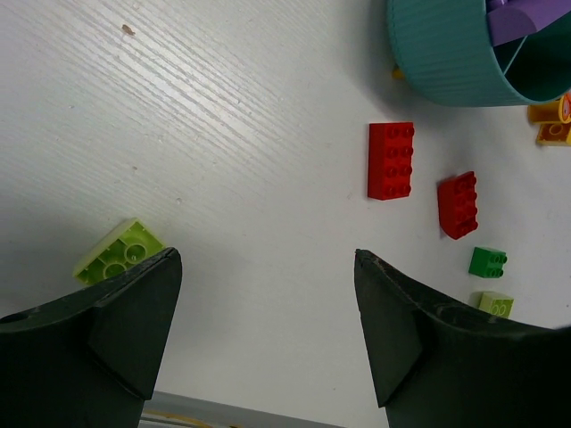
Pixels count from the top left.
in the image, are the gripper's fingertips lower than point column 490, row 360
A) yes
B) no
B) no
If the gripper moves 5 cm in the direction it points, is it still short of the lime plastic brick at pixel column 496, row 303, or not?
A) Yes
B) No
A) Yes
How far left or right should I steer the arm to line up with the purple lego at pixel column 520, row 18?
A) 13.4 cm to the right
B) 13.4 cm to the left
A) 13.4 cm to the right
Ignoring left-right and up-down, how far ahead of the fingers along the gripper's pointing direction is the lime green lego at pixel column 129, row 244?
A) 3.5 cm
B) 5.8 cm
A) 3.5 cm
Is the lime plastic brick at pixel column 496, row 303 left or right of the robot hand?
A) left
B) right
B) right
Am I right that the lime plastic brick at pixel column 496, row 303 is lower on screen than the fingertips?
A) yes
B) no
A) yes
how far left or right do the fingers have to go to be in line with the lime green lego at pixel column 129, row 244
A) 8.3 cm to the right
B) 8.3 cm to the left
B) 8.3 cm to the left
